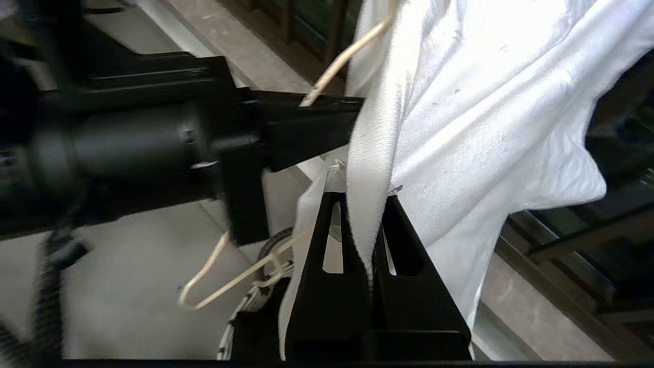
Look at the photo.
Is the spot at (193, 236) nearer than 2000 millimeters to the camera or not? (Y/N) Y.
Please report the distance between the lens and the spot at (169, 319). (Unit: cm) I'd estimate 74.7 centimeters.
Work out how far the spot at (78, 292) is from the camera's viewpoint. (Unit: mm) It's 757 millimeters away.
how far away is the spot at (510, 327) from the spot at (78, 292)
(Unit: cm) Somewhere around 91.5 centimeters.
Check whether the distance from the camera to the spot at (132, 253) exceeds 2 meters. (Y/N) N.
